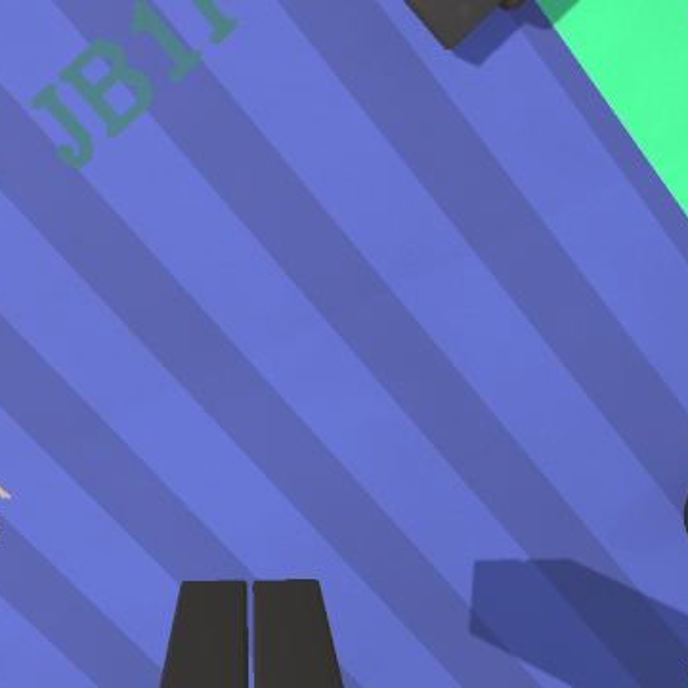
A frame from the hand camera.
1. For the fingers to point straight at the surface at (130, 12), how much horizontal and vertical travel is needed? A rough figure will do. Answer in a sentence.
The gripper is lined up with the surface at (130, 12) once it moves 0.02 meters to the left and 0.09 meters up.
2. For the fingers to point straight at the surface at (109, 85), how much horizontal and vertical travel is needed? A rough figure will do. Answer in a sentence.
The gripper is lined up with the surface at (109, 85) once it moves 0.02 meters to the left and 0.07 meters up.
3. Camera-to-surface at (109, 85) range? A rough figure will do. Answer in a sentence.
Looking through the camera, the surface at (109, 85) is about 0.16 meters away.
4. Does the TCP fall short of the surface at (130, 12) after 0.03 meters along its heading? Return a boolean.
True
